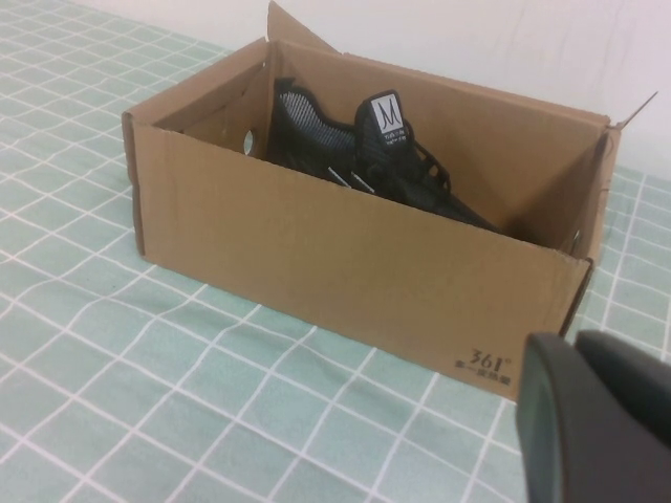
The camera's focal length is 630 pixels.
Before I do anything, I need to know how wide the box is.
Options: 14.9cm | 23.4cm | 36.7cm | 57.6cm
23.4cm
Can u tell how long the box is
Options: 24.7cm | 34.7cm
34.7cm
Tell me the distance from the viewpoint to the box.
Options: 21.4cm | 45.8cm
45.8cm
